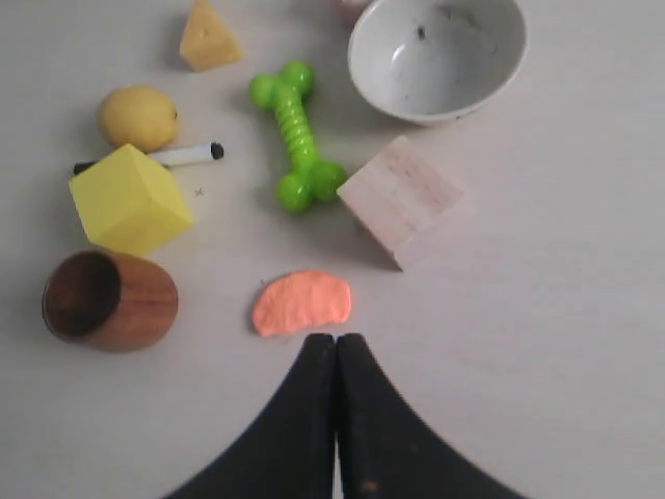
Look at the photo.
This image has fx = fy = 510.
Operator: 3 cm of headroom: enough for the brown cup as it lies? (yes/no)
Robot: No
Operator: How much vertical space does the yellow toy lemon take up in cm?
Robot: Around 5.6 cm
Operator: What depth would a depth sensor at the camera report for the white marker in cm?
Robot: Around 45.0 cm
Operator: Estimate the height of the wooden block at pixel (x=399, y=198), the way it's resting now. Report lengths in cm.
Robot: Around 6.2 cm
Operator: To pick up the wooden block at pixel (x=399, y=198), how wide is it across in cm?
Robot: Around 5.8 cm
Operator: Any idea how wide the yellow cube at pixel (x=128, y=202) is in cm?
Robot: Around 8.5 cm
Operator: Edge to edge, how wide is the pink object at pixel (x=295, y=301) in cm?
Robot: Around 4.4 cm
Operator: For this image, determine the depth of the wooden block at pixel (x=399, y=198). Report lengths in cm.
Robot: Around 33.3 cm
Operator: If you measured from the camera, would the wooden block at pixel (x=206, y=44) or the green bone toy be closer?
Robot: The green bone toy
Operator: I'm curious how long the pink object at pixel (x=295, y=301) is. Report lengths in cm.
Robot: Around 7.7 cm
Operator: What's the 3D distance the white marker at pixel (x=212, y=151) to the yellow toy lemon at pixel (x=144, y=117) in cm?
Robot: Around 6.1 cm
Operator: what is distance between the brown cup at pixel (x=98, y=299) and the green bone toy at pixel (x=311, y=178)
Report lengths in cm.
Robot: Around 19.3 cm
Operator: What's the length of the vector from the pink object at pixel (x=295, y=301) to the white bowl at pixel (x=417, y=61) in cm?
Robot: Around 21.9 cm
